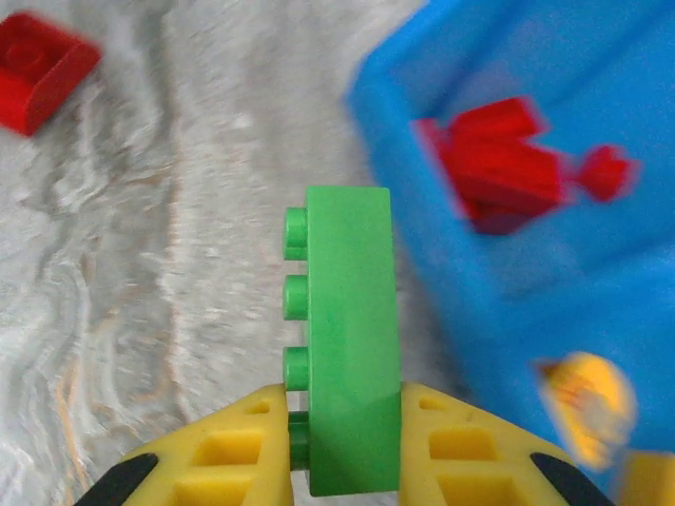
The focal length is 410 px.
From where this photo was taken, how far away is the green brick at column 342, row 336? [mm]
About 85 mm.

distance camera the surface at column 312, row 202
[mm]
Estimated at 91 mm.

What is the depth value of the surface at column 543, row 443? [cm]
The surface at column 543, row 443 sits about 6.6 cm away.

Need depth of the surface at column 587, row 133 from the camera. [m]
Roughly 0.323 m from the viewpoint.

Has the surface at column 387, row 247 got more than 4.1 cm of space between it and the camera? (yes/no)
Yes

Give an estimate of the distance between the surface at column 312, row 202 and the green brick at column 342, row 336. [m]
My estimate is 0.030 m.

